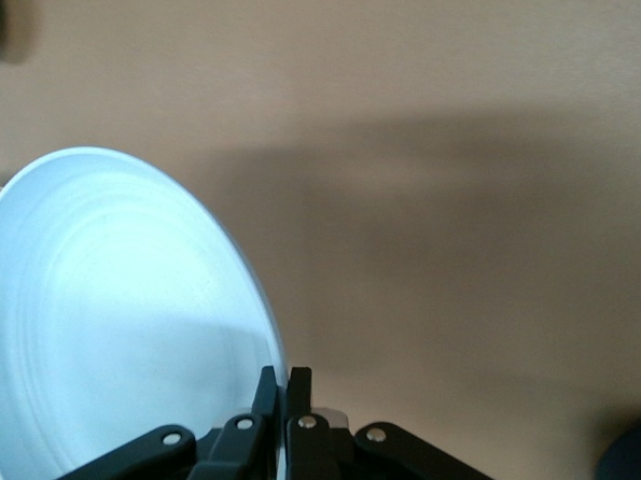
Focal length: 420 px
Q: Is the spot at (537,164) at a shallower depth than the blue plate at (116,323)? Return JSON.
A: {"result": false}
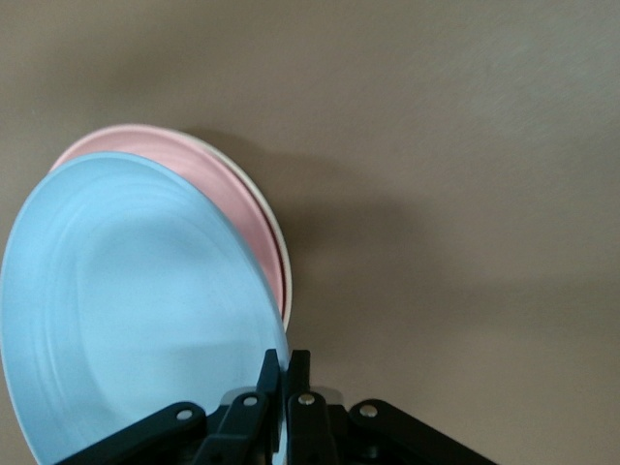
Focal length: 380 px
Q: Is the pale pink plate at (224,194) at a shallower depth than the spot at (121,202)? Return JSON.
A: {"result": false}
